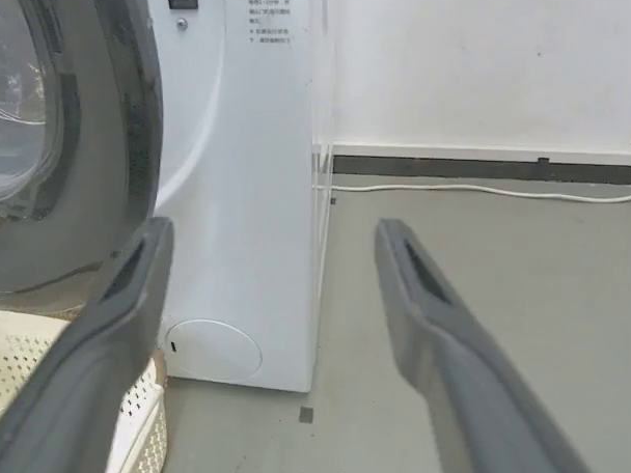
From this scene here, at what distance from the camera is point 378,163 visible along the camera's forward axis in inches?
40.41

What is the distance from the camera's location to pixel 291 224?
46.1 centimetres

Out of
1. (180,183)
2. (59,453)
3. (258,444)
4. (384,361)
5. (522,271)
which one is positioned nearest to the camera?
(59,453)

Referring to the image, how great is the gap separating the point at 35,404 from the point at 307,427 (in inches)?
23.53

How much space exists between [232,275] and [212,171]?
0.402ft

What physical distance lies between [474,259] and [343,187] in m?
0.288

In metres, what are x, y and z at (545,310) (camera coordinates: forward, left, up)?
(0.776, -0.329, -0.106)

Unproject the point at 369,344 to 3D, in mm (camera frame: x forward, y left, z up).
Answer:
(725, -73, -149)

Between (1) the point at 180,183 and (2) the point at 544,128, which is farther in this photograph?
(2) the point at 544,128

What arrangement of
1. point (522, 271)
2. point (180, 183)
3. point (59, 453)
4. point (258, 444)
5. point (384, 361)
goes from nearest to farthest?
point (59, 453), point (180, 183), point (258, 444), point (384, 361), point (522, 271)

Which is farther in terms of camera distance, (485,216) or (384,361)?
(485,216)

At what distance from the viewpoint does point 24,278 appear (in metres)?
0.447

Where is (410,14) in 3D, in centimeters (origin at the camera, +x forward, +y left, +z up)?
(85.4, -15.9, 37.6)

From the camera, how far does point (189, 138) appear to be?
0.431 metres

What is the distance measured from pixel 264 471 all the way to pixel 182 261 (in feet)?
0.865

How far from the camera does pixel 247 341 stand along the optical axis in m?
0.574

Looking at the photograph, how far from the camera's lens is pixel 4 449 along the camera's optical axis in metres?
0.060

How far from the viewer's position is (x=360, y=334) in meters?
0.740

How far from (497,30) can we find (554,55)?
4.23 inches

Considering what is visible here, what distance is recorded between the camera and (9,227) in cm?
42.2

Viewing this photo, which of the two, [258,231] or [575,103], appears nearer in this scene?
[258,231]

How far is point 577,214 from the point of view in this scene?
0.952m

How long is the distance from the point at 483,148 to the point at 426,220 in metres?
0.188
